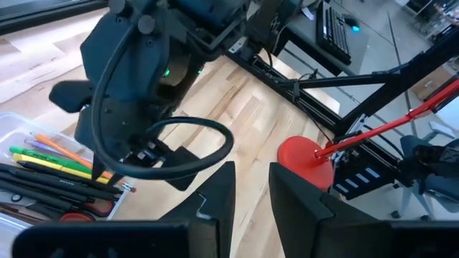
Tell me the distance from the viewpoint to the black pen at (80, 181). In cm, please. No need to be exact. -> 34
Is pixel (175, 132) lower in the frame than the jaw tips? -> no
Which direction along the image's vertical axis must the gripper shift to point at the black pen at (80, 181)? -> down
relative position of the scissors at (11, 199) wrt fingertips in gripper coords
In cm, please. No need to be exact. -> left 30; down 13; forward 16
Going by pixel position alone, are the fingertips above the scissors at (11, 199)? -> yes
